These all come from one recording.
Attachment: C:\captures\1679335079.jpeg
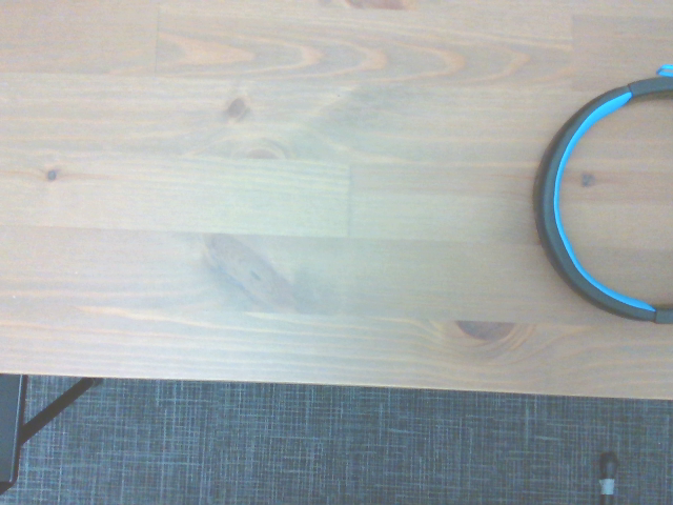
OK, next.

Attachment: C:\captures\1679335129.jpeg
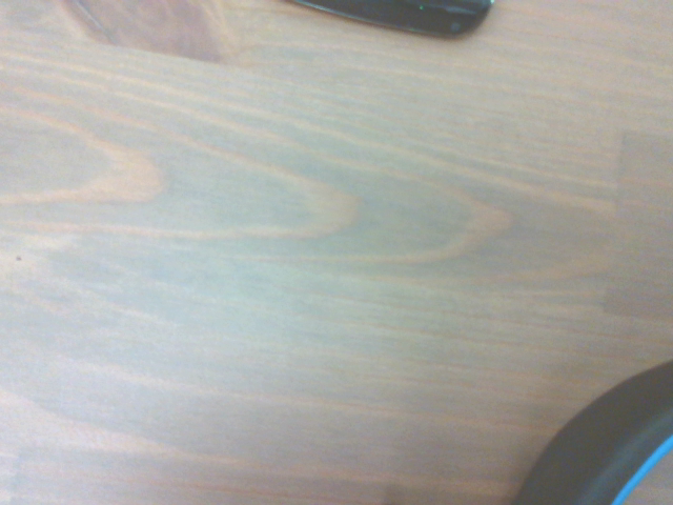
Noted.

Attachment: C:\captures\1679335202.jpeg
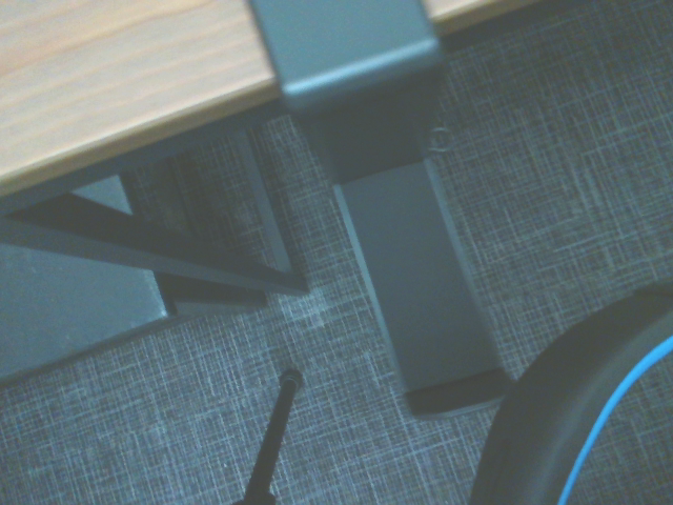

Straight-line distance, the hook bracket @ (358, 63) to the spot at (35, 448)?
1060 mm

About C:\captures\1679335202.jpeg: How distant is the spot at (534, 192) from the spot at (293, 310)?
411 mm

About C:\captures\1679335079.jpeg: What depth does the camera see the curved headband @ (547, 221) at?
365 mm

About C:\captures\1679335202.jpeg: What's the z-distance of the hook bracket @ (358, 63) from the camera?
141 mm

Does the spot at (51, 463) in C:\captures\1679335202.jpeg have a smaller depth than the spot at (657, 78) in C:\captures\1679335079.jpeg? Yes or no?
no

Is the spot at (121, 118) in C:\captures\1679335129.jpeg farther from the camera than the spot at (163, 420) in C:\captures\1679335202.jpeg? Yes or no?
no

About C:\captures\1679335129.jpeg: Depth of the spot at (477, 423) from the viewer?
162 mm

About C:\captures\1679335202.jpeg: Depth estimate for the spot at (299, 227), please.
1018 mm

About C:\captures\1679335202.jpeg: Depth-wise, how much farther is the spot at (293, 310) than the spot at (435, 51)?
859 mm

